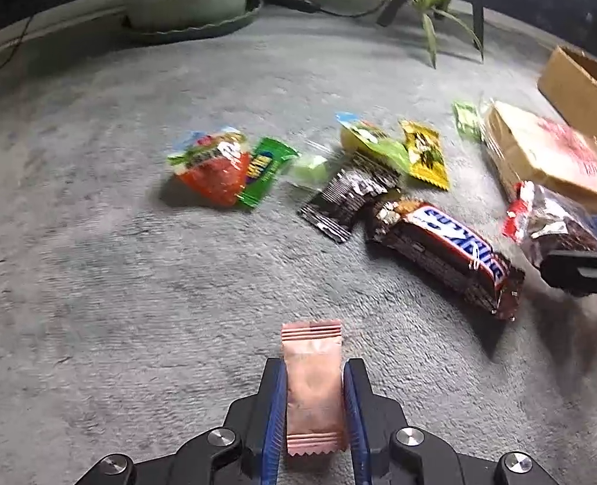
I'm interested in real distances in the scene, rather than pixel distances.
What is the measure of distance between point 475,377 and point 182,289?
132 millimetres

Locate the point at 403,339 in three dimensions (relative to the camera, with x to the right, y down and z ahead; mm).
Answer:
(44, 40, 140)

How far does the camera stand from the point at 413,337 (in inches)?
5.55

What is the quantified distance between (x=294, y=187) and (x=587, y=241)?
0.501 feet

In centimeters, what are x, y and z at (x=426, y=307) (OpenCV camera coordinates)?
(5.7, 2.8, 14.9)

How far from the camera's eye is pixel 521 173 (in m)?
0.179

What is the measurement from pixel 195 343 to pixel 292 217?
75 millimetres

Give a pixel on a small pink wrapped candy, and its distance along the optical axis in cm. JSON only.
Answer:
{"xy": [313, 390], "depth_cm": 11.6}

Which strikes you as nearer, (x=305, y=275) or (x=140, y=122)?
(x=305, y=275)

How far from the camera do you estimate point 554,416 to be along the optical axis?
0.390 ft

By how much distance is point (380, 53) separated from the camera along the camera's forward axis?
0.976 feet

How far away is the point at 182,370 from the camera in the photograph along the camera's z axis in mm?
126

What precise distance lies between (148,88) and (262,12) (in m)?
0.193

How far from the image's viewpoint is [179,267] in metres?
0.153

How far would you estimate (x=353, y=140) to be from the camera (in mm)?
184

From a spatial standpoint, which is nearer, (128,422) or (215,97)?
(128,422)

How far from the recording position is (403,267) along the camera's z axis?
161 millimetres
